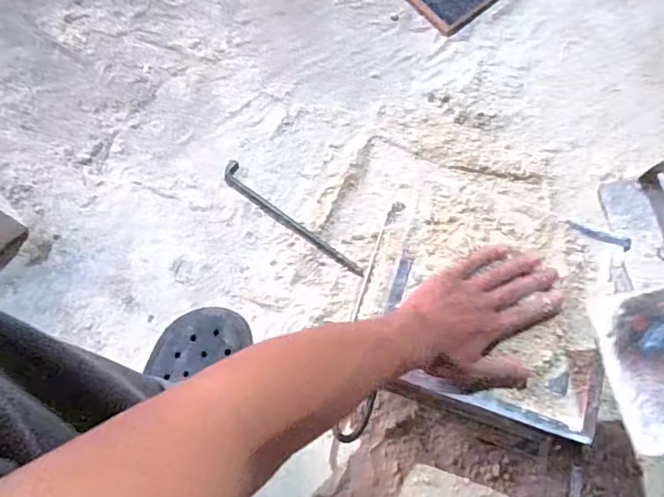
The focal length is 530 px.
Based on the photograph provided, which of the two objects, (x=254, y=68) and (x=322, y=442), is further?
(x=254, y=68)

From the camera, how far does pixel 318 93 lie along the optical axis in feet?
2.556

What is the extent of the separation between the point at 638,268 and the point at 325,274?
16.36 inches

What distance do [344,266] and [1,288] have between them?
0.428 metres

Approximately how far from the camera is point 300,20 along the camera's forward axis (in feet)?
2.662

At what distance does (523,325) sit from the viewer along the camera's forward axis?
52.3 cm

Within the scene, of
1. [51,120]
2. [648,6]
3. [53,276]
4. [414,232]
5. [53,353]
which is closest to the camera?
[53,353]

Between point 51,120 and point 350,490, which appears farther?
point 51,120

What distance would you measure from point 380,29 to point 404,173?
0.249 m

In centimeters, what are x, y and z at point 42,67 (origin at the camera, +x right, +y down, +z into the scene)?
(-43.6, -27.3, 79.9)

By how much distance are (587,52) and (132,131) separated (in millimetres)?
698

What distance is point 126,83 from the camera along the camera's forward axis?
775 millimetres

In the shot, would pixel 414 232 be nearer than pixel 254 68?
Yes

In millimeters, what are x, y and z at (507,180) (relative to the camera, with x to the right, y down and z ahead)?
(245, -95, 736)

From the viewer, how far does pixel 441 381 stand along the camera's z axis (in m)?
0.520

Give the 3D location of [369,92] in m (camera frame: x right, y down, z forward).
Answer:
(0.056, -0.232, 0.784)

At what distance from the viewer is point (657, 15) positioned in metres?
0.840

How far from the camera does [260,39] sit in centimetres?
80.1

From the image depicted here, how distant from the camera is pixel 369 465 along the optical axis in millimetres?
612

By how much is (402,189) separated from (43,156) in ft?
1.633

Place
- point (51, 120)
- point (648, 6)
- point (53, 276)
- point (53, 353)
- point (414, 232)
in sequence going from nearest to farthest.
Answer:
point (53, 353) → point (414, 232) → point (53, 276) → point (51, 120) → point (648, 6)

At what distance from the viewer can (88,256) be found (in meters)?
0.681

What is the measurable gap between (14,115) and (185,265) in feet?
1.163
